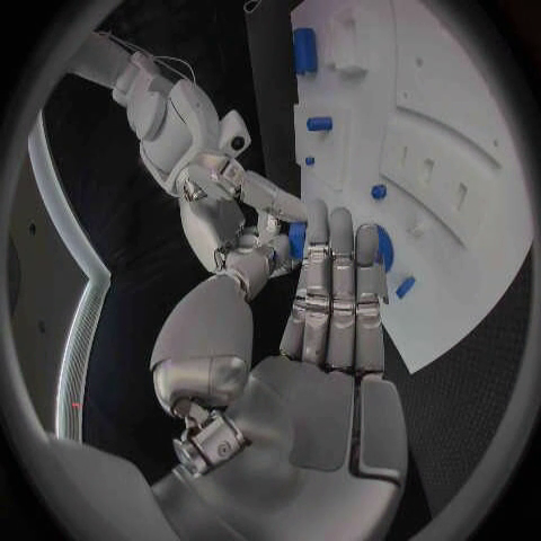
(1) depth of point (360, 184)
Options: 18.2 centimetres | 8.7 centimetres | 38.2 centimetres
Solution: 18.2 centimetres
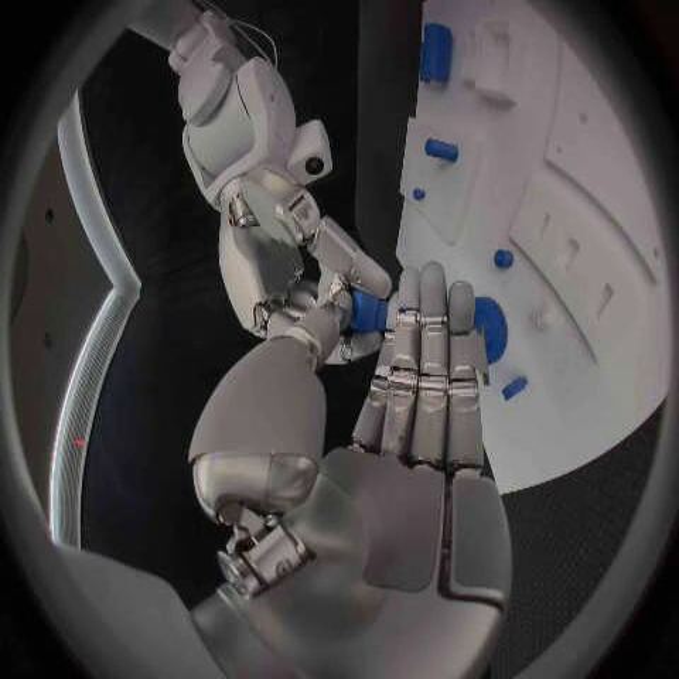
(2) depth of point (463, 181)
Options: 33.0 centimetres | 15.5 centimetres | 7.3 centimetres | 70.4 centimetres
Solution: 15.5 centimetres
